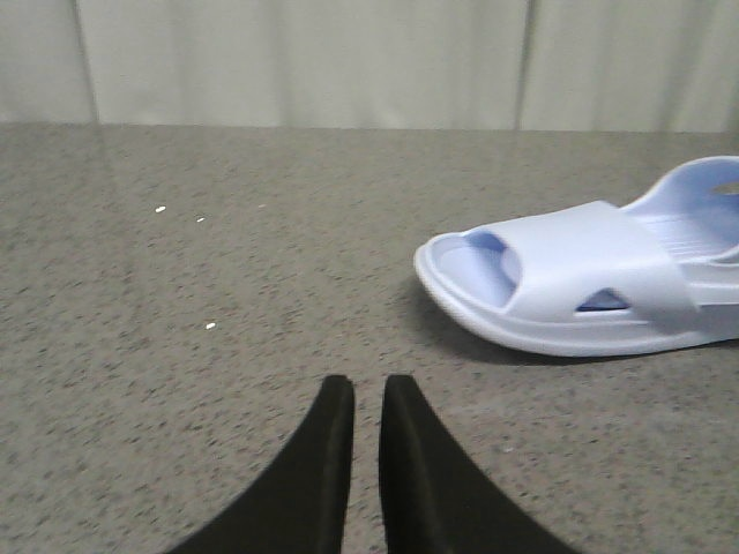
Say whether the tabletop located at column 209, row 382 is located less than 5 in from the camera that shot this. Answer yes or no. no
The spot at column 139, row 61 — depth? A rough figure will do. 21 in
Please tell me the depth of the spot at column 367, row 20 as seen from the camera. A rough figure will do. 22 in
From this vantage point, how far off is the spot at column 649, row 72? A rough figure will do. 25 in
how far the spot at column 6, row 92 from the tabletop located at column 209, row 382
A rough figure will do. 17 in
